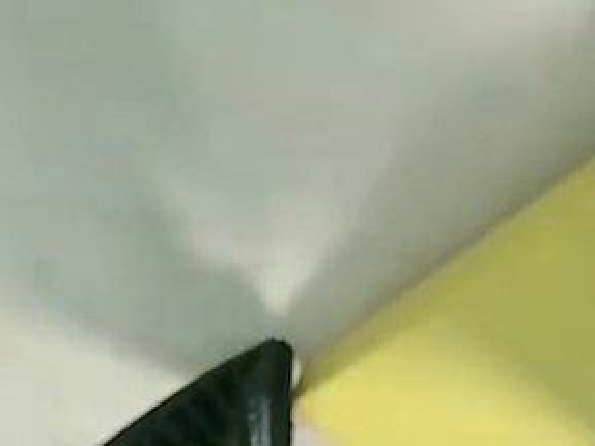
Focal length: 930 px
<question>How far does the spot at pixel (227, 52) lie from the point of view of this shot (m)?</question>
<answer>0.100 m.</answer>
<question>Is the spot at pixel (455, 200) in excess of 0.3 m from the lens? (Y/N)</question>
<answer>N.</answer>
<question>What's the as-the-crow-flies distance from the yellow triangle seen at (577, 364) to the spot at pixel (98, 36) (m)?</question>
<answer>0.063 m.</answer>
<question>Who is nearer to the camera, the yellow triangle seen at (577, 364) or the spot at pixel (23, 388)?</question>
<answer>The yellow triangle seen at (577, 364).</answer>
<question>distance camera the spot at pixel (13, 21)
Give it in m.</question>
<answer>0.100 m.</answer>
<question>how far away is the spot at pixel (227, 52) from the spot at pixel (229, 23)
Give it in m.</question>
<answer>0.003 m.</answer>
